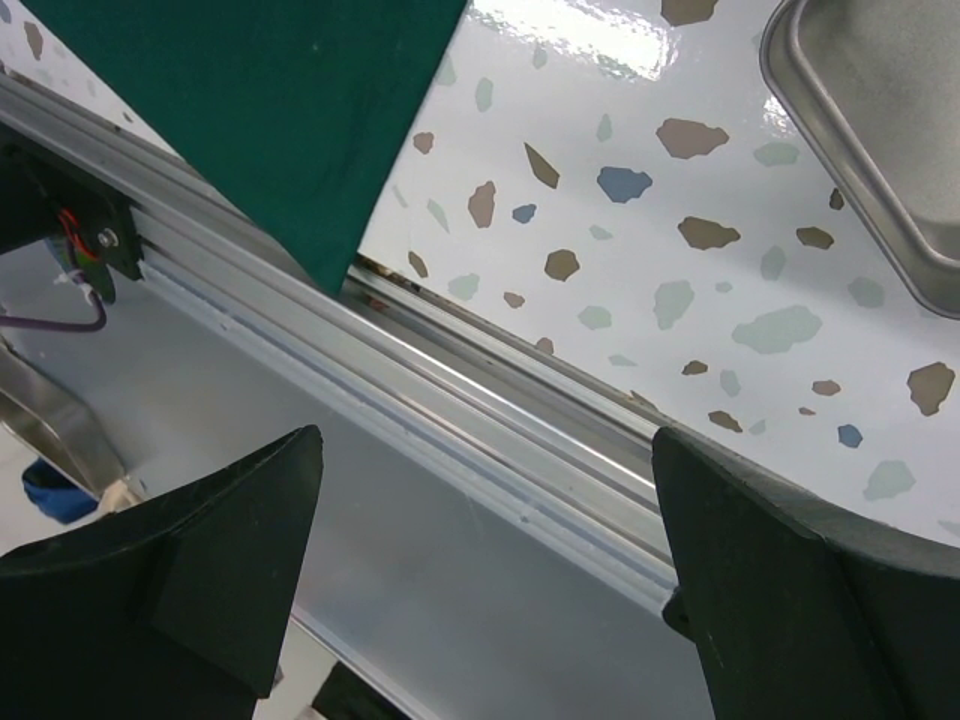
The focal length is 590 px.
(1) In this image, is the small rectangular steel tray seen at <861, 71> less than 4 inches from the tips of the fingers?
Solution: No
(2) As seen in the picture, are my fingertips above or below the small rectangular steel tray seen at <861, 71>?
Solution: Below
